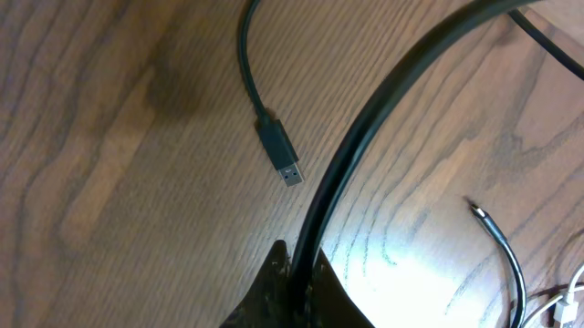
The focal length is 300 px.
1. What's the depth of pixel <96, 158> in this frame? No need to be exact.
7 in
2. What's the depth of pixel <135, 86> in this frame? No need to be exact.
7 in
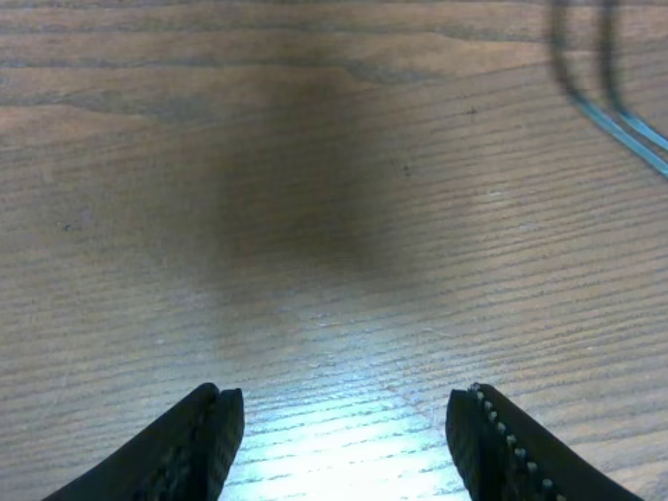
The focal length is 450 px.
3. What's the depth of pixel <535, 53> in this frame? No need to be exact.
8 in
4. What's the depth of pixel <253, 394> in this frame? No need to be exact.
7 in
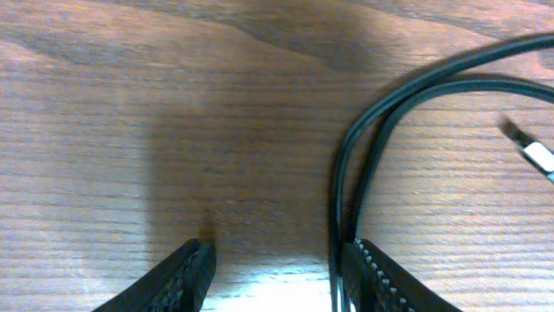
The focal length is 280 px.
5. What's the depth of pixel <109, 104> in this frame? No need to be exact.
4 in
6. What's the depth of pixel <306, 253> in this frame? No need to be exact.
4 in
